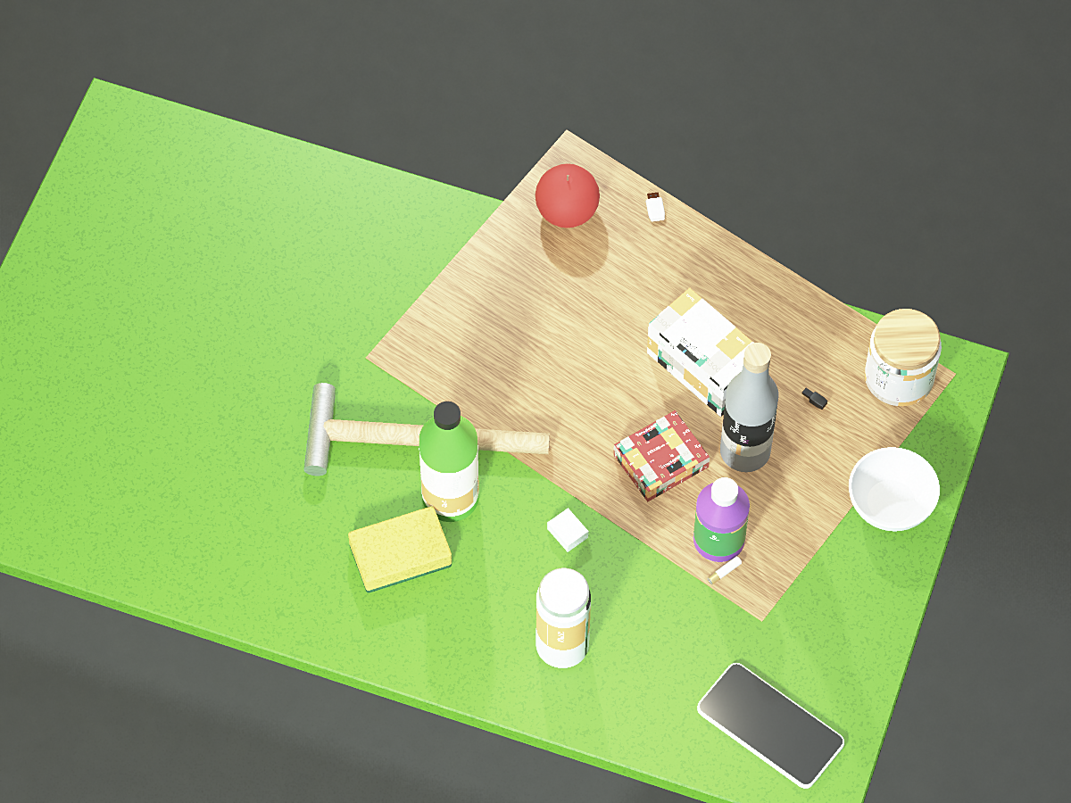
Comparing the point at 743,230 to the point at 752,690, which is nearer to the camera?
the point at 752,690

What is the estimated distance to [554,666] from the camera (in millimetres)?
3850

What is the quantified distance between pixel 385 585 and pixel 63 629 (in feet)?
2.751

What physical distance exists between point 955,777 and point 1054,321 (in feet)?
2.365

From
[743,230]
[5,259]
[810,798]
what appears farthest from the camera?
[743,230]

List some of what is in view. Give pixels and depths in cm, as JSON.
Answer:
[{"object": "bottle", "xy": [721, 520], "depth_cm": 383.1}, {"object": "box", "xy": [661, 456], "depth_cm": 394.6}]

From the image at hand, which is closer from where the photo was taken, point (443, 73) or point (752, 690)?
point (752, 690)

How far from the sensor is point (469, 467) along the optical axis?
3839mm

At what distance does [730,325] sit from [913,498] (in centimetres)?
29.5

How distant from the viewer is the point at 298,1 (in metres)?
5.074

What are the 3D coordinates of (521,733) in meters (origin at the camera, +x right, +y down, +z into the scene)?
(-0.016, 0.375, 3.813)

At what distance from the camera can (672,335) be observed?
13.029 ft

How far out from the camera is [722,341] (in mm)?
3967

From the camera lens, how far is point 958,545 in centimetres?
464.7

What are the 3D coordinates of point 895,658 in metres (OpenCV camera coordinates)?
(0.411, 0.293, 3.857)

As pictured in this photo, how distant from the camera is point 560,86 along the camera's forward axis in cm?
500.3

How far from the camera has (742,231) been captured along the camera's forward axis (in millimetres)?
4885

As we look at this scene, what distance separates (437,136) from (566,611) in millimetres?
1401
